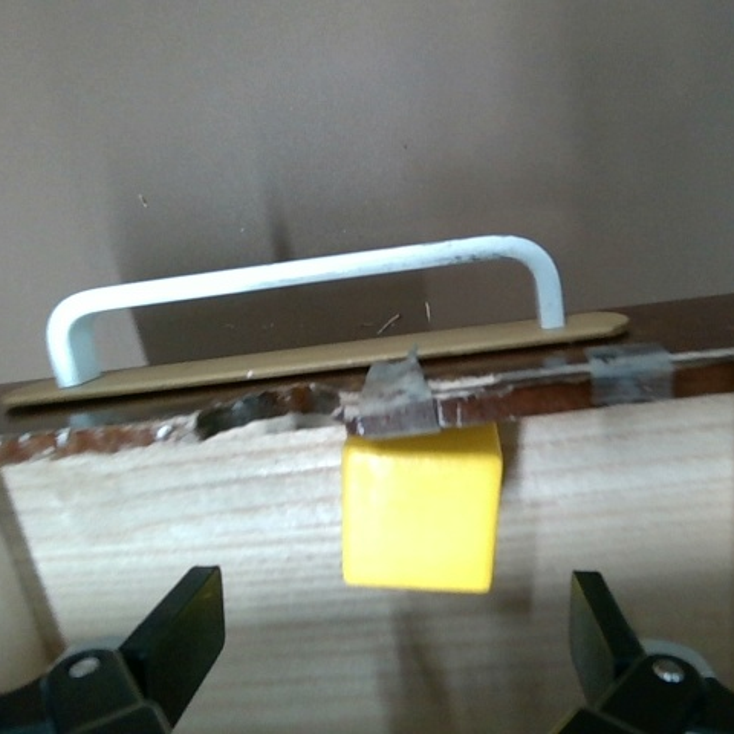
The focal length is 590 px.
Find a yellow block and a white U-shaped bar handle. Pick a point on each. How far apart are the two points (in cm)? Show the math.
Yellow block: at (422, 493), depth ≈ 18.6 cm
White U-shaped bar handle: at (72, 347), depth ≈ 19.6 cm
Gap across the image ≈ 12.6 cm
Depth gap = 19.6 - 18.6 = 1.0 cm
Total distance = √(gap across the image² + depth gap²) = √(12.6² + 1.0²) = 12.6 cm
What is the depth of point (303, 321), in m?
0.348
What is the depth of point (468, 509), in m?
0.189
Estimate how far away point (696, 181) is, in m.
0.316
